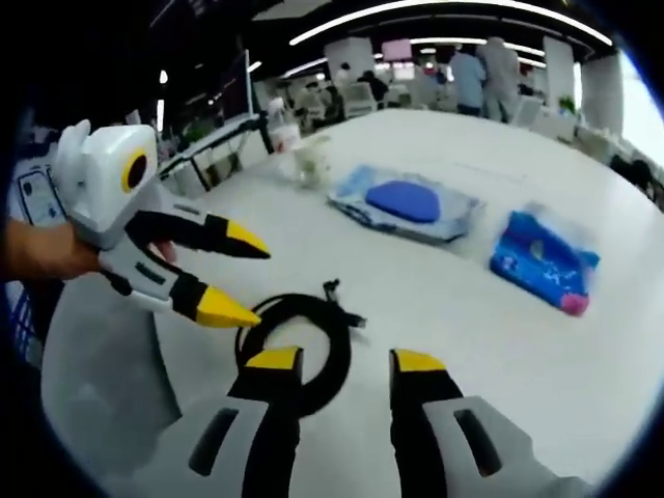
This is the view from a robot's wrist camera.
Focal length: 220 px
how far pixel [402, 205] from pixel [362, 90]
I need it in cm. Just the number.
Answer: 304.6
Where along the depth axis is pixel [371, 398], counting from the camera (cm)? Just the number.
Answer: 13.3
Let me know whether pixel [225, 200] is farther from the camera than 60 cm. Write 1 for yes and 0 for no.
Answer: 0
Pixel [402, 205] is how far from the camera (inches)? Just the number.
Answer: 10.6
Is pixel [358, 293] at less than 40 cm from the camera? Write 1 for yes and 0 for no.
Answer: 1
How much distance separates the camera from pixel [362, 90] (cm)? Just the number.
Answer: 241.2
